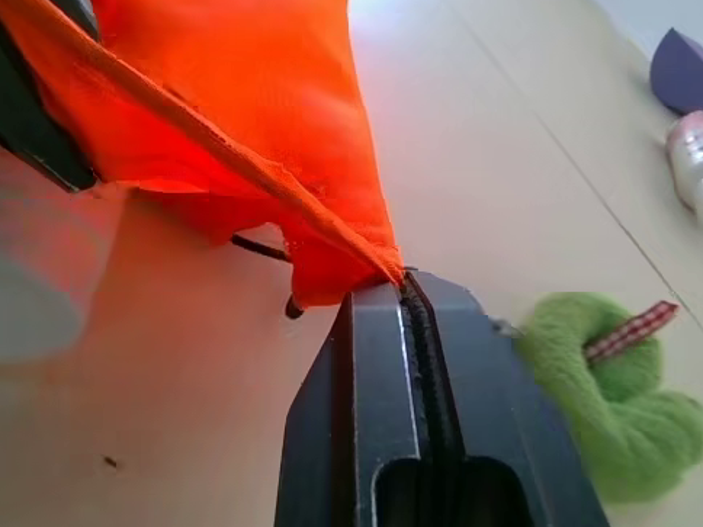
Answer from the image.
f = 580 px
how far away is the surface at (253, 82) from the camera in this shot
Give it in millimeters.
Approximately 106 millimeters.
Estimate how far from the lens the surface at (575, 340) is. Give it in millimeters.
Approximately 168 millimeters.
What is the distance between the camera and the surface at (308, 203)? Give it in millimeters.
Approximately 86 millimeters.
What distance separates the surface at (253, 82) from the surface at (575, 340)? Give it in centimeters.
Approximately 11.8 centimeters.
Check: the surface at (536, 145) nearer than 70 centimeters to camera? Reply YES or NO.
YES.
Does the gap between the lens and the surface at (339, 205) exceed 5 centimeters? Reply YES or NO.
YES.
